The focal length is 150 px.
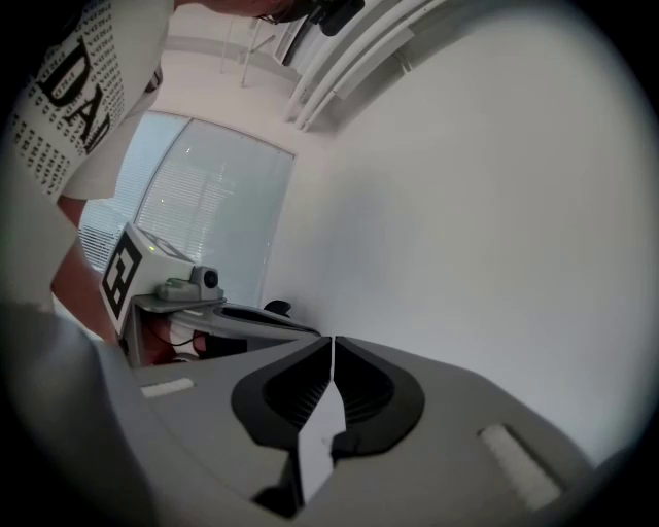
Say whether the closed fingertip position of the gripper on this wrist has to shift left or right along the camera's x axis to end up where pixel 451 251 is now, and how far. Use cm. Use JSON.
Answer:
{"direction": "right", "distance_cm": 34.9}

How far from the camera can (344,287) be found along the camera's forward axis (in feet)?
2.487

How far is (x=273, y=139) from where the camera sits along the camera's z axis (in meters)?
1.188

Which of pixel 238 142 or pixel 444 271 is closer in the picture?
pixel 444 271

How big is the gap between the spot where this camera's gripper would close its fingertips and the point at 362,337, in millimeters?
557

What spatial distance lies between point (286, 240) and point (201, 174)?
86.7 cm

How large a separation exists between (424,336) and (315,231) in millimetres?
1019

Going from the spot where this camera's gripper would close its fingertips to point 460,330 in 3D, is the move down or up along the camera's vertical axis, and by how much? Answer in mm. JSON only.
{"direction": "down", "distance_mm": 129}

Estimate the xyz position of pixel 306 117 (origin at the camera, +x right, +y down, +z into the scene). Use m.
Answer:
(-0.239, -1.388, 1.191)

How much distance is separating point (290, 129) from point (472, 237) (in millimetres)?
1770

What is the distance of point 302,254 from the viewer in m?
1.285

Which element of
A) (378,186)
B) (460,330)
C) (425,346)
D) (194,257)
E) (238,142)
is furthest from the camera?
(238,142)

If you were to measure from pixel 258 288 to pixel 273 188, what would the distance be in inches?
32.22

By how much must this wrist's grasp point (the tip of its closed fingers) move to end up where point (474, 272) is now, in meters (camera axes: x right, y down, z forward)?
(0.373, -0.022, 0.207)

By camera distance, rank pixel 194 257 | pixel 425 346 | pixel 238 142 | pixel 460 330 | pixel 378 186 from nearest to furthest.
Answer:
pixel 460 330, pixel 425 346, pixel 378 186, pixel 194 257, pixel 238 142

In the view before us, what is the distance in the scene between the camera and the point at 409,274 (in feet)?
1.583

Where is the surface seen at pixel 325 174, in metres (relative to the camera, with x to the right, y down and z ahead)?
(-0.046, -0.792, 1.328)

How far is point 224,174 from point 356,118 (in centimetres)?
119.6

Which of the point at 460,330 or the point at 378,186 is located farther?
the point at 378,186

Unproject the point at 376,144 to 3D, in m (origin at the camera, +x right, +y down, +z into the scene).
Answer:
(0.263, -0.671, 0.761)

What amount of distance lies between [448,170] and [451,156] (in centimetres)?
5.6

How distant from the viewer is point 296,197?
1285 mm

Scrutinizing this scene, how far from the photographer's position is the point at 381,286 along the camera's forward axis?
569 millimetres

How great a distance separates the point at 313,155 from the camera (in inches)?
54.90

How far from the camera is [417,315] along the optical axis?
1.396 ft

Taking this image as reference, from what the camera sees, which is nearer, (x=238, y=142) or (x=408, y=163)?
(x=408, y=163)

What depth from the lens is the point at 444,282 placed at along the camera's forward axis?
0.379 m
